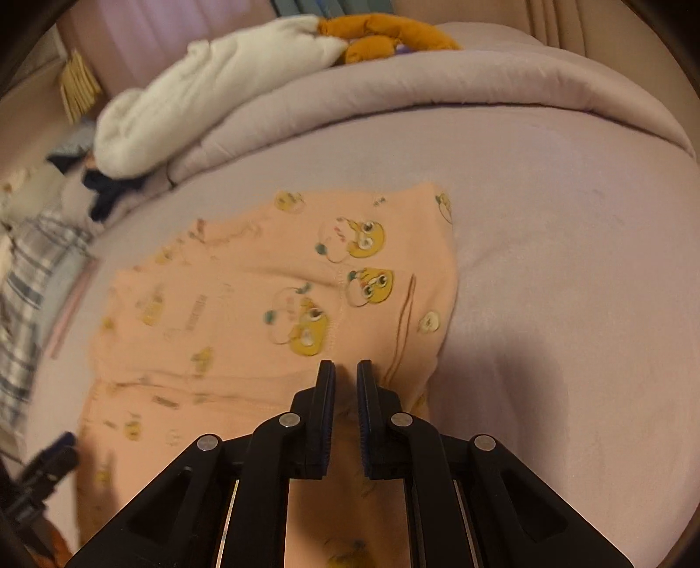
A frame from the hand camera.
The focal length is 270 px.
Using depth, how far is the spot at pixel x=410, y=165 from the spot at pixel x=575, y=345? About 18.8 centimeters.
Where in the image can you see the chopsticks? Chopsticks not found.
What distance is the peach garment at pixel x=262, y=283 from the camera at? About 17.0 centimeters.
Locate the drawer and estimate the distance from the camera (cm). No drawer in view.
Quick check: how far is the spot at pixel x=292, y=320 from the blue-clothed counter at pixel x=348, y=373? No blue-clothed counter visible.
